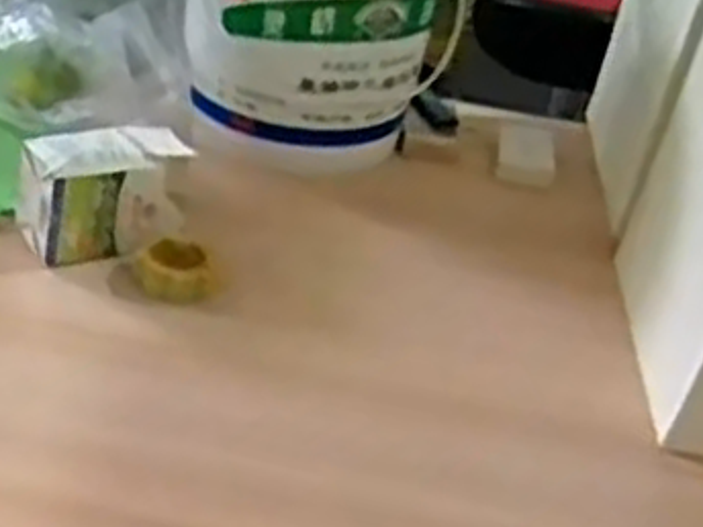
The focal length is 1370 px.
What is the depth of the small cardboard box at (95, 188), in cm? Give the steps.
Edge pixels: (21, 155), (195, 155)
Actual span: about 13.8 cm
Apparent span = 195 - 21 = 174 px
Distance from the camera = focal length * actual span / apparent span = 1370 * 13.8 / 174 = 108.7 cm
